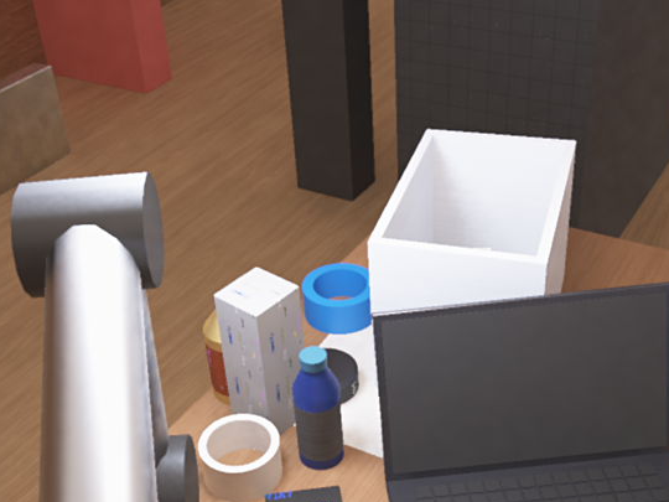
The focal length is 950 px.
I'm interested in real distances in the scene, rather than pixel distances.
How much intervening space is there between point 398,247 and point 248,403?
0.859 ft

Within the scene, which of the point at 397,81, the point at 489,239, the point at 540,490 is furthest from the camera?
the point at 397,81

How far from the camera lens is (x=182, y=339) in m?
2.371

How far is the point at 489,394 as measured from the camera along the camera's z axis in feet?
3.453

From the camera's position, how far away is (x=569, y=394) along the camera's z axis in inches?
41.73

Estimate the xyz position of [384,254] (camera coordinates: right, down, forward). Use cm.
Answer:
(5.8, 0.4, 110.4)

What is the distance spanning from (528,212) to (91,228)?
75.1cm

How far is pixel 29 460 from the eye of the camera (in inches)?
80.19

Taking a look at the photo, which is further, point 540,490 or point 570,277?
point 570,277

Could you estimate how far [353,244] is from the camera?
2.695 m

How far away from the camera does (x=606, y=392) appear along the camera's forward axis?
1.063m

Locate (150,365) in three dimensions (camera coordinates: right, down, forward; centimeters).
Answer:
(-16.6, 10.3, 85.1)

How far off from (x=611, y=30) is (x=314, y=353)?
133.5 cm

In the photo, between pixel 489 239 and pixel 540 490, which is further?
pixel 489 239

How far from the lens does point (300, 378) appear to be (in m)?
1.053

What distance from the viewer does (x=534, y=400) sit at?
1059 millimetres

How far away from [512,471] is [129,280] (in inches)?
21.16

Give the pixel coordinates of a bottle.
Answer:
(317, 412)

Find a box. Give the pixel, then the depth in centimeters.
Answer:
[262, 345], 106.7 centimeters
